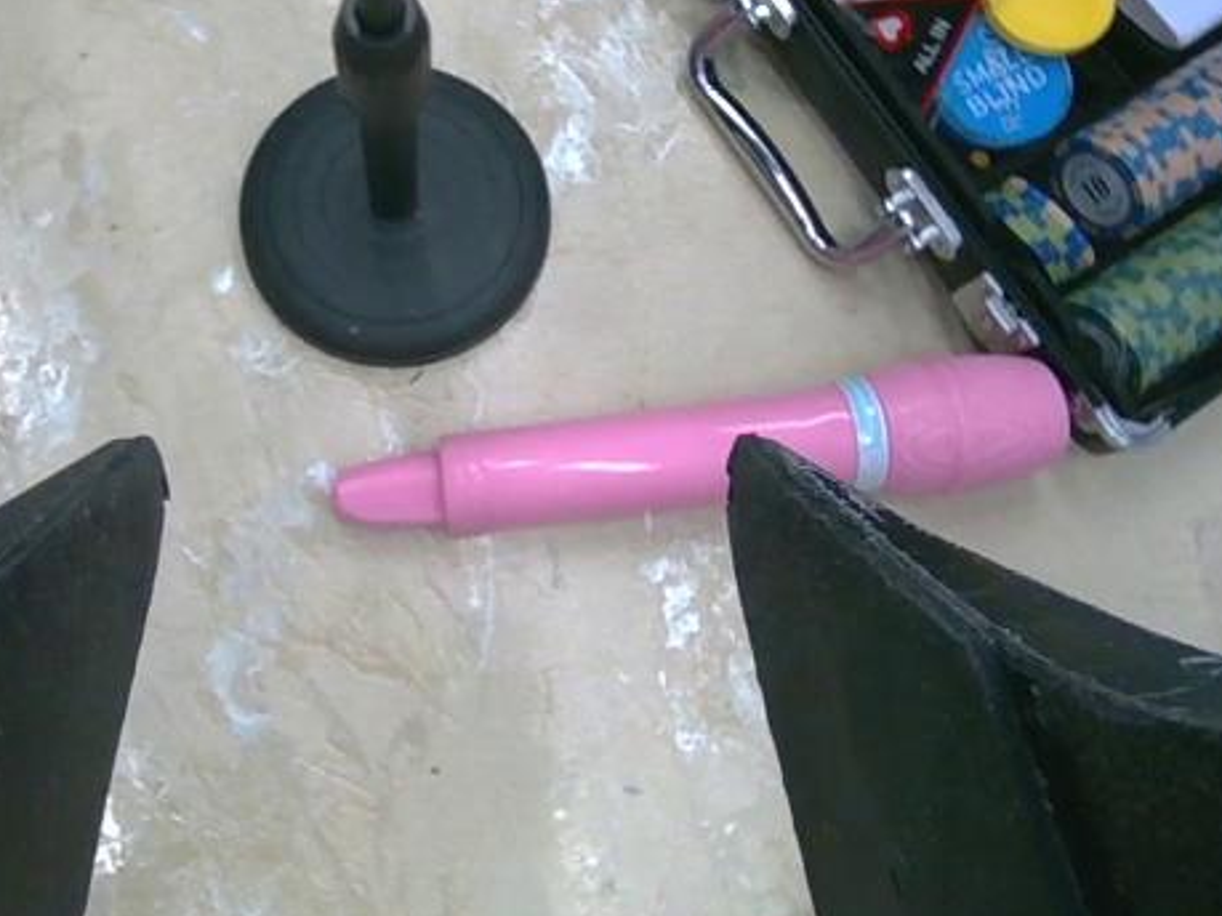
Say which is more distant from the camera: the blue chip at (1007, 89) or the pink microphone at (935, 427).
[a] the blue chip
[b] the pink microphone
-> a
